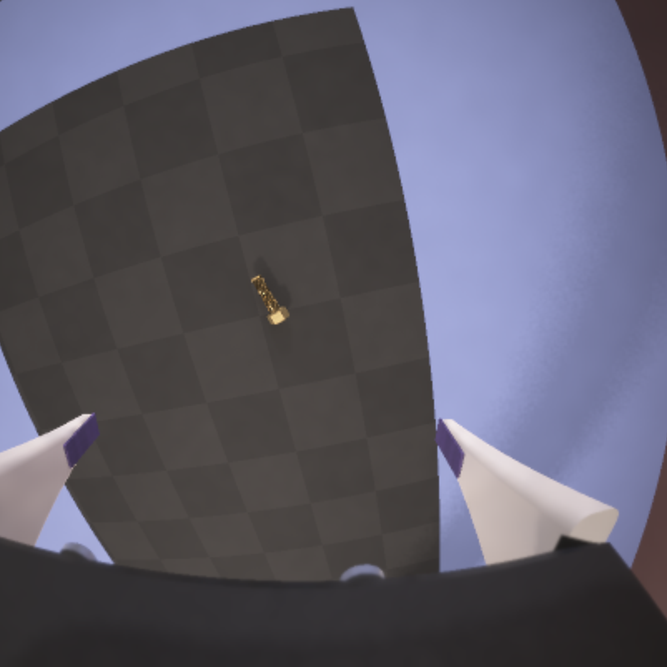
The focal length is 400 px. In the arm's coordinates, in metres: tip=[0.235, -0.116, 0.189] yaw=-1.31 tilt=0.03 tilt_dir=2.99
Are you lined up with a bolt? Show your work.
Bolt: at (270, 301)
Where the gripper would land: (285, 295)
Gap right in the picture ≈ -0.010 m
Gap up in the picture ≈ -0.003 m
Picture right, in the arm's axes = (cos(yaw), sin(yaw)) = (cos(-1.31), sin(-1.31)) = (0.258, -0.966)
Picture up, in the arm's axes = (-sin(yaw), cos(yaw)) = (0.966, 0.258)
Move = gap right * picture right + gap up * picture up = -0.010 * (0.258, -0.966) + (-0.003) * (0.966, 0.258) = (-0.005, 0.009) m
Target = tip + move = (0.235, -0.116) + (-0.005, 0.009) = (0.230, -0.107) m
Distance to move = sqrt((-0.005)^2 + 0.009^2) = 0.010 m
Lined up (within 0.02 m)? 0.010 < 0.02, so yes
